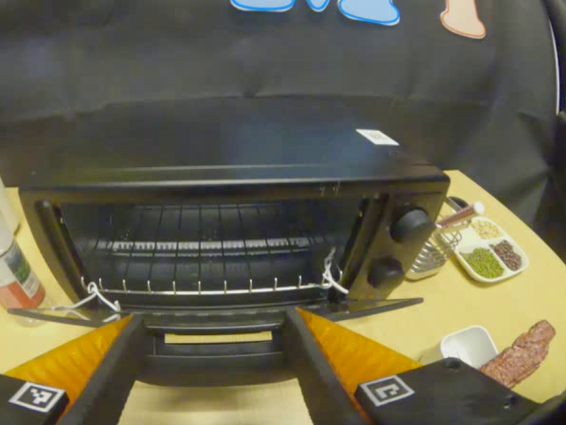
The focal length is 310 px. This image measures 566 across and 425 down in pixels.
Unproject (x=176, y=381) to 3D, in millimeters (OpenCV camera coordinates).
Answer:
(-49, 104, 132)

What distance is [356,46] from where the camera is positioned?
0.50 m

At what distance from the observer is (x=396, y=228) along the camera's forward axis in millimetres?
230

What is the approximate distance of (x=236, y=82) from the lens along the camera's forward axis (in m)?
0.48

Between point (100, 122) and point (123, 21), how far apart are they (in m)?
0.25

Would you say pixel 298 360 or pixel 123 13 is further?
pixel 123 13

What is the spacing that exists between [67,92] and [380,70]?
600mm

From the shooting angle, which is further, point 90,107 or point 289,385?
point 90,107

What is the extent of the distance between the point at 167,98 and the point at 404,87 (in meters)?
0.49

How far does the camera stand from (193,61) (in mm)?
435

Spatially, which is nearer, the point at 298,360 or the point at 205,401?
the point at 298,360

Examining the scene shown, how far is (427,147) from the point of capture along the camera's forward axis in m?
0.69

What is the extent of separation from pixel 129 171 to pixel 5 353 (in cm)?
26.0

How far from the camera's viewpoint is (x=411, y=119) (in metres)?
0.62

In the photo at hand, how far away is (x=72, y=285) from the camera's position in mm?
214

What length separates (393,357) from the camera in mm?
100

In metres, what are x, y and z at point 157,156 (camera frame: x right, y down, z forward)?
(-0.089, -0.046, 0.203)

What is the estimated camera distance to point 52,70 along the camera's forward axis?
0.35 m

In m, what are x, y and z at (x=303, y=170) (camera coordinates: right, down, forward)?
(0.014, -0.031, 0.199)

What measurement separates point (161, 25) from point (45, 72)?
0.23 meters

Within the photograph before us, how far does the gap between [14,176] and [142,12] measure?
45.5cm

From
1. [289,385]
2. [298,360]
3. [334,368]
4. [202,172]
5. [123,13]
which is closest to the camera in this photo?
[334,368]

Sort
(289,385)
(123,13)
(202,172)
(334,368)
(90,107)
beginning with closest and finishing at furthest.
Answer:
1. (334,368)
2. (202,172)
3. (289,385)
4. (123,13)
5. (90,107)
